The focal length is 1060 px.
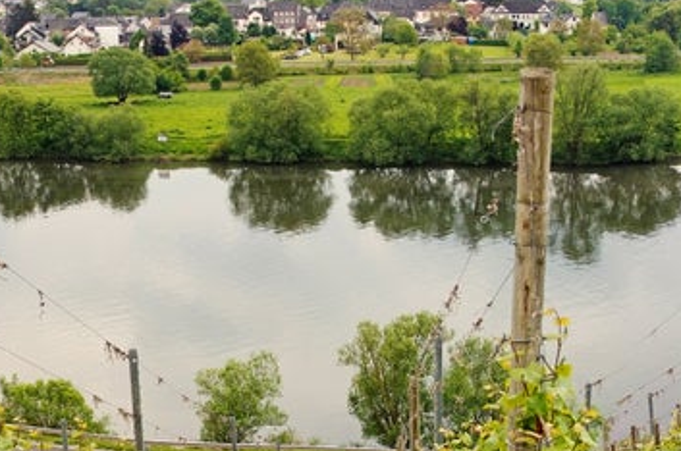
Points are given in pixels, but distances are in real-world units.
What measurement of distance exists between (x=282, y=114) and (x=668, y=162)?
1129 inches

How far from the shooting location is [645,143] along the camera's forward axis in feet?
243

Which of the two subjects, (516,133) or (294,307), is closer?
(516,133)

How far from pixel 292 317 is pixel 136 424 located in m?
32.3

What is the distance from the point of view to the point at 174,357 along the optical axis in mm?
41048

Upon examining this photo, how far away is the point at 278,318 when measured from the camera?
4474 centimetres

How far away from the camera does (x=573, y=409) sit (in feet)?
23.8

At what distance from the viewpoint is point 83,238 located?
59527 millimetres

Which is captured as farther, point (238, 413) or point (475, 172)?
point (475, 172)

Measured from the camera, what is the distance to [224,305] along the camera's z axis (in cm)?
4643

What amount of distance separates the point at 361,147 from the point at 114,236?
2454 centimetres

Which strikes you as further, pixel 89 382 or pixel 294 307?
pixel 294 307

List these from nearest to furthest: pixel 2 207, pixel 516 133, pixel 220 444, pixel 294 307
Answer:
pixel 516 133
pixel 220 444
pixel 294 307
pixel 2 207

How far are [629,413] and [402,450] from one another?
14.6 meters

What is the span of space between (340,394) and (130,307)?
11.5 metres

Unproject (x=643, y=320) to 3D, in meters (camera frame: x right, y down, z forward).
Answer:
(11.72, 3.69, 40.05)

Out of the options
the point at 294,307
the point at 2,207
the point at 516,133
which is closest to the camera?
the point at 516,133

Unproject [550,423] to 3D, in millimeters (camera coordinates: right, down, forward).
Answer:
(1430, 1345, 7063)

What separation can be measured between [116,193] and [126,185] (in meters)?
2.41

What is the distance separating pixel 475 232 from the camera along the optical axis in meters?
57.4

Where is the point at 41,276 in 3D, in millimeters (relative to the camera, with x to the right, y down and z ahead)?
(-14074, 2447, 51246)

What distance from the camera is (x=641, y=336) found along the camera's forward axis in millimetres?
38076

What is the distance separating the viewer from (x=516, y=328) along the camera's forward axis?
294 inches
